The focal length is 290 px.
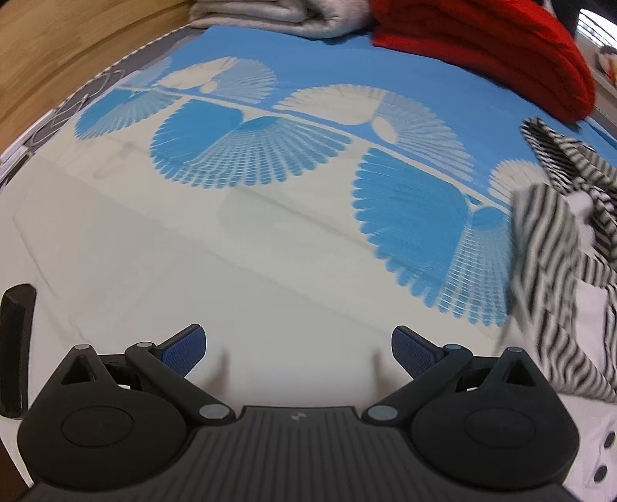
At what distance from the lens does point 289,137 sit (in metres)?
0.34

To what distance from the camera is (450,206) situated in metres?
0.28

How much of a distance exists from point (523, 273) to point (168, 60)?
2.620ft

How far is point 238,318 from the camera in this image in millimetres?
228

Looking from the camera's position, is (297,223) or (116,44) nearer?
(297,223)

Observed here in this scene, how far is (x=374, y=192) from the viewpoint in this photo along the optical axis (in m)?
0.29

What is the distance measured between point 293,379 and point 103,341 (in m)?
0.18

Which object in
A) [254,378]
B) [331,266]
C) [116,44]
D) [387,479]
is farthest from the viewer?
[116,44]

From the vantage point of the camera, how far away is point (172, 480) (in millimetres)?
36

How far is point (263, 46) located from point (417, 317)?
627mm

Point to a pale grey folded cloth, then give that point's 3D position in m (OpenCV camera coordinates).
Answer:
(269, 16), at (-0.094, -0.622, 0.543)

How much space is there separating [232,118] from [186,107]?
4.15 inches

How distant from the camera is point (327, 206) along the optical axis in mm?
283

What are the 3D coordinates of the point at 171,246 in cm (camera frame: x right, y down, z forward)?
(-13.2, -1.2, 26.4)

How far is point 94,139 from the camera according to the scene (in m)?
0.38

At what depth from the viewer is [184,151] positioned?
336 millimetres

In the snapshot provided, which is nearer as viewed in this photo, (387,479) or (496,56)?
(387,479)

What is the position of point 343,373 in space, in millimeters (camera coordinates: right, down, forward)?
(28, 86, 205)
